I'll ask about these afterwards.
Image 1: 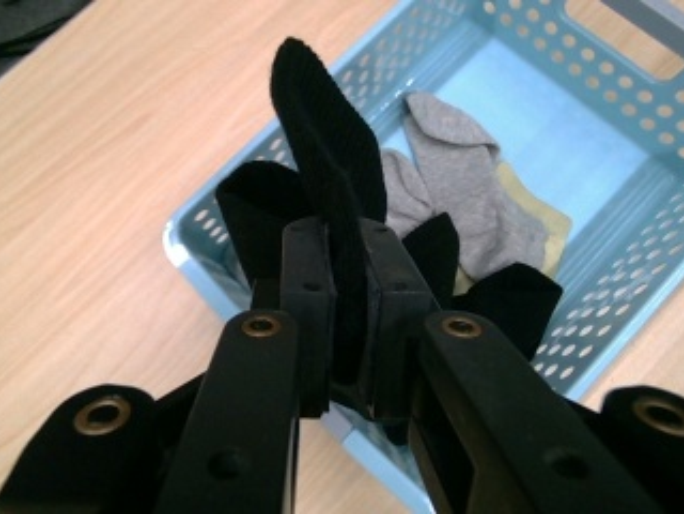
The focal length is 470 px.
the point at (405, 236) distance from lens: 306mm
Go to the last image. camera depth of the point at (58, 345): 311mm
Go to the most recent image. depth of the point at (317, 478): 298mm
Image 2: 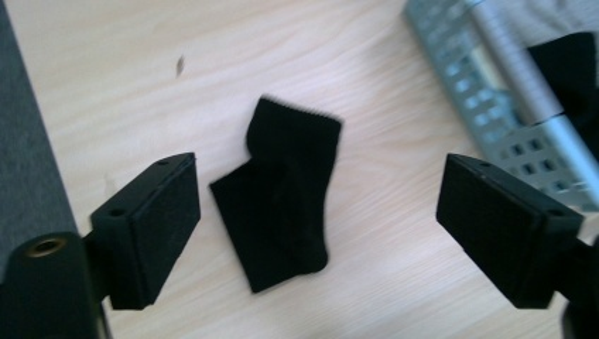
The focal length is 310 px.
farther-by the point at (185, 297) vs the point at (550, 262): 151mm
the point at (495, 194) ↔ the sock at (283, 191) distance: 162mm
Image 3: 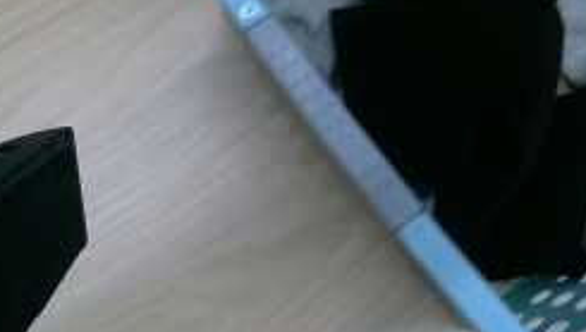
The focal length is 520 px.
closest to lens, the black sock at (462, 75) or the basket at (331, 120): the basket
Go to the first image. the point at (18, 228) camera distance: 327mm
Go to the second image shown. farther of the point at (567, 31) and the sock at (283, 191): the point at (567, 31)
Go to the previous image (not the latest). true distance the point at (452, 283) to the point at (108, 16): 349mm
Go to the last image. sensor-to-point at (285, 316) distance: 227mm
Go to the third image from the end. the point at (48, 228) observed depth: 328mm
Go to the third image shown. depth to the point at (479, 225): 187mm
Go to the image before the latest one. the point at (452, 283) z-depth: 233mm
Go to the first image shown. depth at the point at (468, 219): 318mm
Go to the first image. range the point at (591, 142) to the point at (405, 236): 159mm
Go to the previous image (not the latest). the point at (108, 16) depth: 251mm
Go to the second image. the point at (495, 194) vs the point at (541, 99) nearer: the point at (495, 194)
